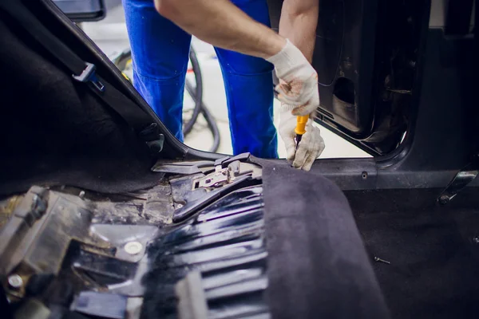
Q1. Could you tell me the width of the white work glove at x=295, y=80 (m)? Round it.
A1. The white work glove at x=295, y=80: about 0.10 m.

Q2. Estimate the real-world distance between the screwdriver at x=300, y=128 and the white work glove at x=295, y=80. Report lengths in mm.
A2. Around 119 mm.

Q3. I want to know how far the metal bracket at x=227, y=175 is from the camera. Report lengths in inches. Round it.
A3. Roughly 51 in.

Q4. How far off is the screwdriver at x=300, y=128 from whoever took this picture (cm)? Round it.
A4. I'd estimate 138 cm.

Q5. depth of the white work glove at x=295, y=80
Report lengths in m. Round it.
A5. The white work glove at x=295, y=80 sits about 1.33 m away.

